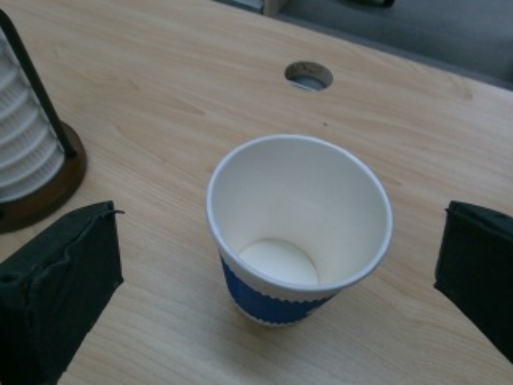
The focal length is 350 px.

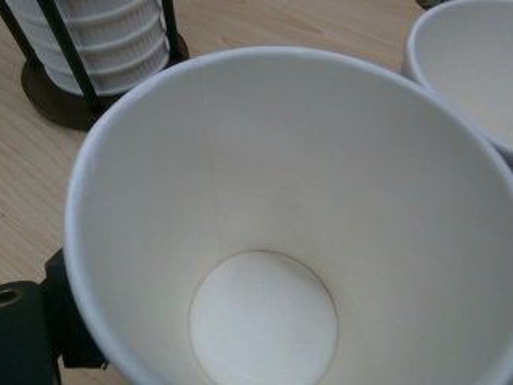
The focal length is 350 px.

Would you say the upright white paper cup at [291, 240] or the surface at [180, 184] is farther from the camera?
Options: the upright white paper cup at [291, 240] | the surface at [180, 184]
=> the upright white paper cup at [291, 240]
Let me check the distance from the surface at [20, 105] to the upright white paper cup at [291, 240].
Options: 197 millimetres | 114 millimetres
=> 197 millimetres
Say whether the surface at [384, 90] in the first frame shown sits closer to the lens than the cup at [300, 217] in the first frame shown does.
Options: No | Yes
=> No
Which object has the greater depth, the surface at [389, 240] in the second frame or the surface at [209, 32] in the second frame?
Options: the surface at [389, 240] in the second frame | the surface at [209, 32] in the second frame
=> the surface at [209, 32] in the second frame
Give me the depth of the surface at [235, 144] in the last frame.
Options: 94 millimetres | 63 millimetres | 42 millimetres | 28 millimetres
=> 94 millimetres
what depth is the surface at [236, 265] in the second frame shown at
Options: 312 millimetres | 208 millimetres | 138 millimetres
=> 138 millimetres
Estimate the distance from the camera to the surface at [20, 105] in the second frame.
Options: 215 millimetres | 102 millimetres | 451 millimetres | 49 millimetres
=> 215 millimetres
